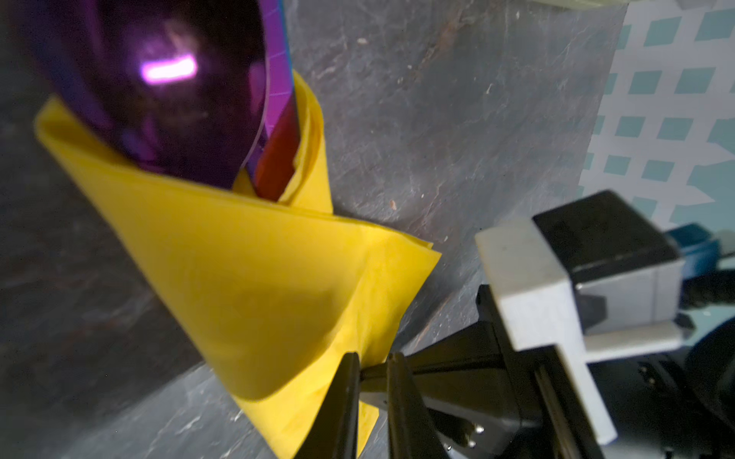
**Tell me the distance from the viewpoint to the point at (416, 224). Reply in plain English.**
0.152 m from the camera.

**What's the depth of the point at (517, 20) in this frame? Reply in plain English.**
Roughly 0.165 m from the viewpoint.

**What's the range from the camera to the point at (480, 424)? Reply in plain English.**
I'd estimate 0.118 m.

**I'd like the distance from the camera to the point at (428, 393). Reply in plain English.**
That's 0.127 m.

